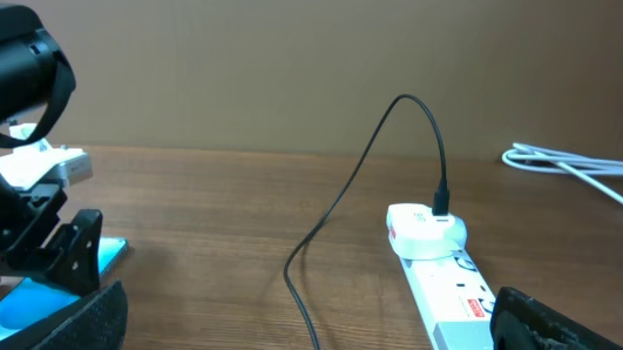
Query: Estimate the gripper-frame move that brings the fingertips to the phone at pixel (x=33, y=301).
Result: 240 millimeters left, 171 millimeters down, 174 millimeters forward
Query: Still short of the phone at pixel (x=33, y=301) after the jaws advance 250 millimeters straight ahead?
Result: no
